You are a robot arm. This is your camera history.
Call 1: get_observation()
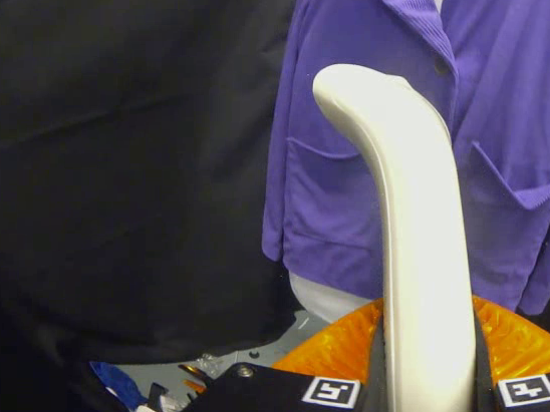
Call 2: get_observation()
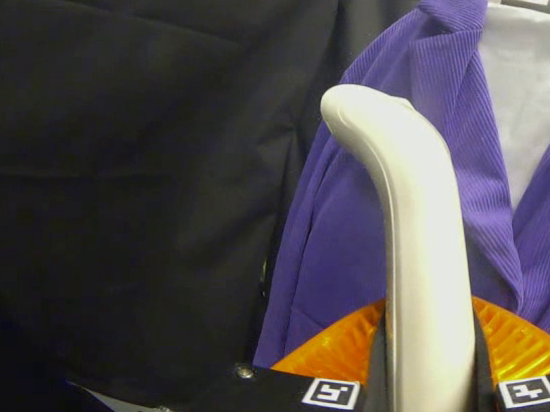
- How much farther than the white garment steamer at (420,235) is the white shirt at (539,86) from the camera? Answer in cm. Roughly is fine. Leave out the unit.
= 7
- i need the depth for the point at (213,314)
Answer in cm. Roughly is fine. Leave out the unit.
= 89
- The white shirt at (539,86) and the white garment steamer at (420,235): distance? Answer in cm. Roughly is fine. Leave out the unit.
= 21
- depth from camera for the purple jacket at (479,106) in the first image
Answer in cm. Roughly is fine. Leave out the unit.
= 23
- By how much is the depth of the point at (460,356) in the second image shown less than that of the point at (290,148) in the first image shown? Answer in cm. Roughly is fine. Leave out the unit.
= 32
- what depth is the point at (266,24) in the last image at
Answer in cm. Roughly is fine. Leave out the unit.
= 74
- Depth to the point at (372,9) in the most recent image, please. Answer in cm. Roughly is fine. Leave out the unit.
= 82
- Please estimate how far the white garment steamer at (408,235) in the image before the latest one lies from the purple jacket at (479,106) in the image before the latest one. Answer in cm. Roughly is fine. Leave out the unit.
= 21
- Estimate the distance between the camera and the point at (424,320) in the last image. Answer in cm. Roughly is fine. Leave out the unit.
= 10
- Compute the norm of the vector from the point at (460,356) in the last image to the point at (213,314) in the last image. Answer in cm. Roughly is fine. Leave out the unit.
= 89
